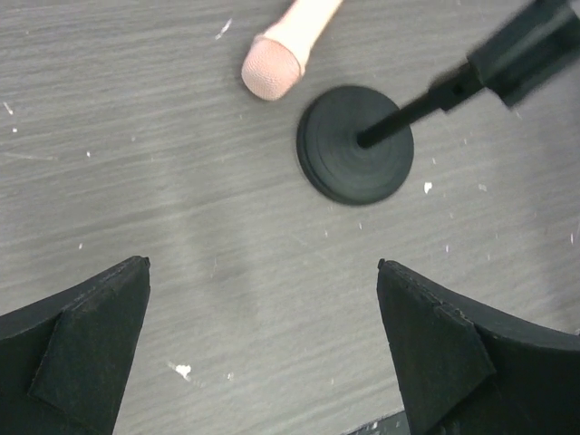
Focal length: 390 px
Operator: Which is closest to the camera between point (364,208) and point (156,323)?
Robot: point (156,323)
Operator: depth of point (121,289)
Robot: approximately 118 mm
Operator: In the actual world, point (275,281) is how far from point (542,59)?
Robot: approximately 237 mm
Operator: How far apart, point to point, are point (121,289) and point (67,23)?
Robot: approximately 290 mm
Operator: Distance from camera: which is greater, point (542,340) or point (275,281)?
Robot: point (275,281)
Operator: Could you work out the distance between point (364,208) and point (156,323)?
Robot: approximately 208 mm
